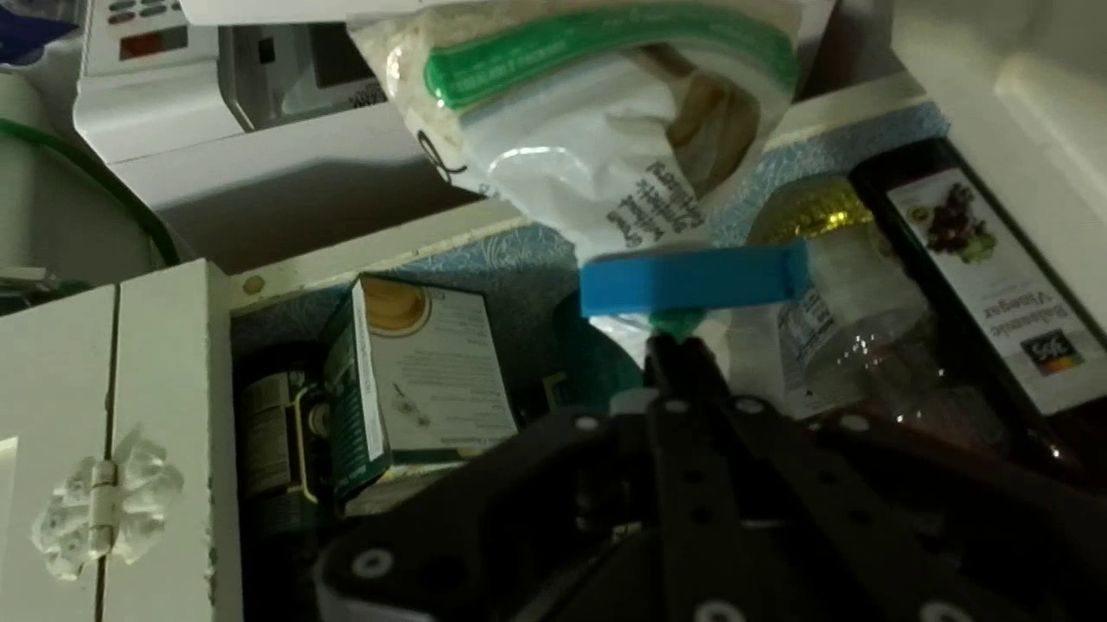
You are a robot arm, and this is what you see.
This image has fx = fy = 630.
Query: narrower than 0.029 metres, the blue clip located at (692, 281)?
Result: yes
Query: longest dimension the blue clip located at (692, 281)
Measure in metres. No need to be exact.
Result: 0.05 metres
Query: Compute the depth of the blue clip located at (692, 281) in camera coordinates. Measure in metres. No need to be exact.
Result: 0.15 metres
